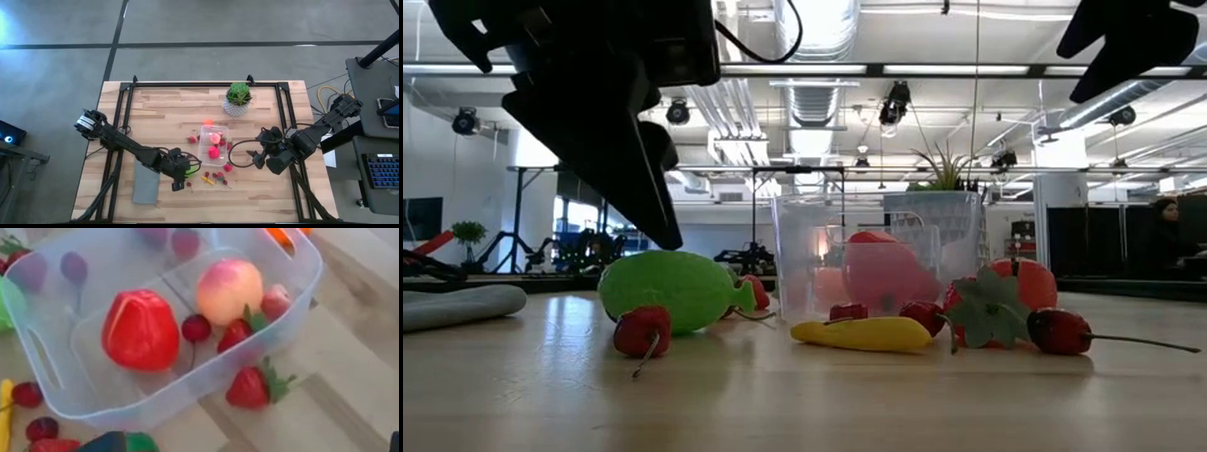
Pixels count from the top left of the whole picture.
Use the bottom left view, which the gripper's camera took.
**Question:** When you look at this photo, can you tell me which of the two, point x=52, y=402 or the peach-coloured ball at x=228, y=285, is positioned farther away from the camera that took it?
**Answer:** the peach-coloured ball at x=228, y=285

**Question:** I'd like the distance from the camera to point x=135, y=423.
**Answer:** around 0.286 m

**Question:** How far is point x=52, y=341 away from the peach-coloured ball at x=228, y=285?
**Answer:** around 0.150 m

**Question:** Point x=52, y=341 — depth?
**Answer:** around 0.337 m

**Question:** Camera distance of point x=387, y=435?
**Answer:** around 0.275 m

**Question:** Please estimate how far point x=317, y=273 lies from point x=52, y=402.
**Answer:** around 0.182 m

